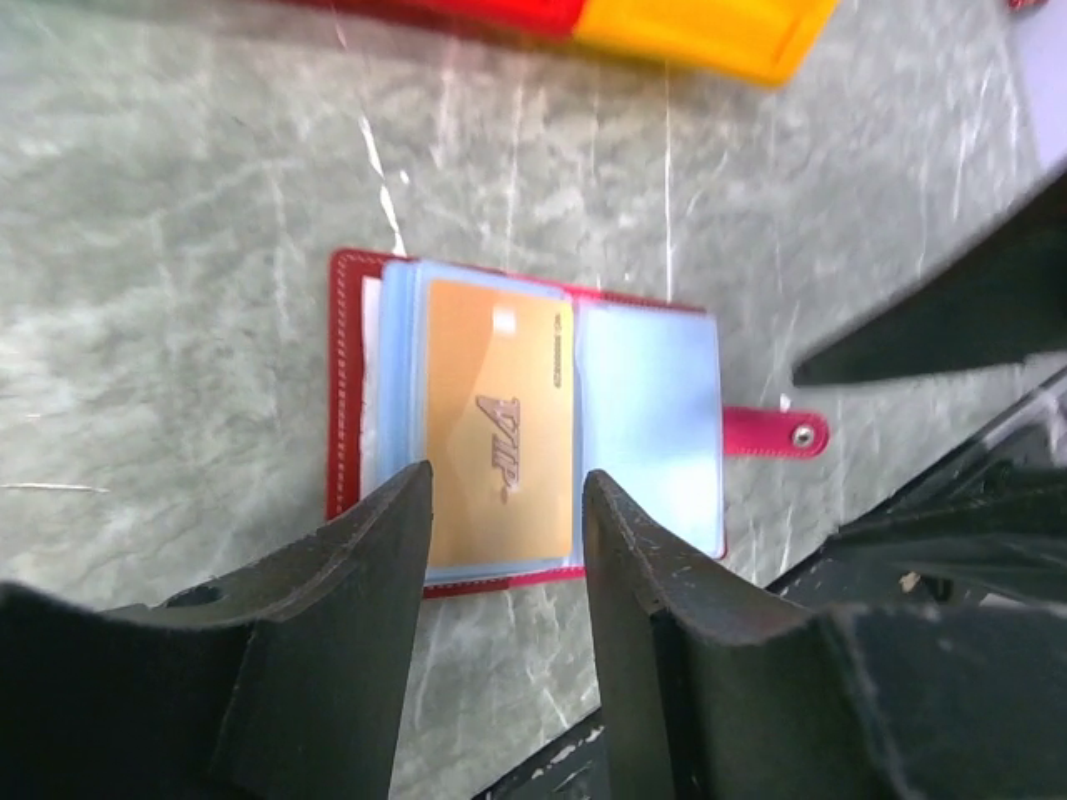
1. Which of the red cover at (754,432) and the orange credit card is at the front, depth-wise?
the orange credit card
2. What is the real-world size of the orange credit card at its longest (inches)?
3.4in
